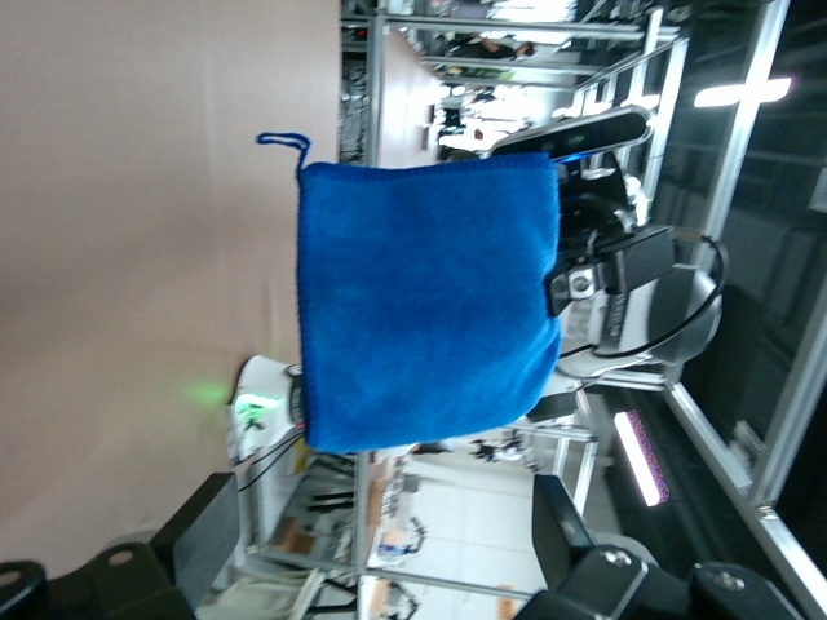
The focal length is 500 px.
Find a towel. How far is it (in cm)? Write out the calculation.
Pixel: (432, 336)
Edge pixels: (409, 170), (444, 437)
Size in the image = sqrt((444 - 409)**2 + (437 - 170)**2) = 269 px
Physical size ~ 12.9 cm
Distance from the camera = focal length * physical size / size in the image = 500 * 12.9 / 269 = 24.0 cm
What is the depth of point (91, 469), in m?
0.65
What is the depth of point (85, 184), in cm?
58.8
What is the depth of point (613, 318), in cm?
39.8
